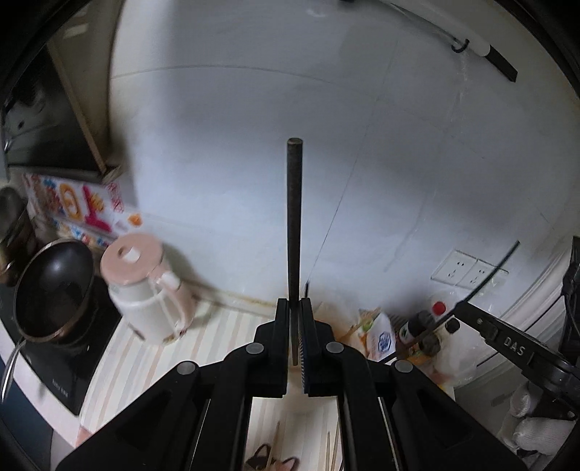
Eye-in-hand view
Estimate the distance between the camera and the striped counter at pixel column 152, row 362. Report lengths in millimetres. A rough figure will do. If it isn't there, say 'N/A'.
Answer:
385 millimeters
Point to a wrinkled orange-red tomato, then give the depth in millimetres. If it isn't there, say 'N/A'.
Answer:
N/A
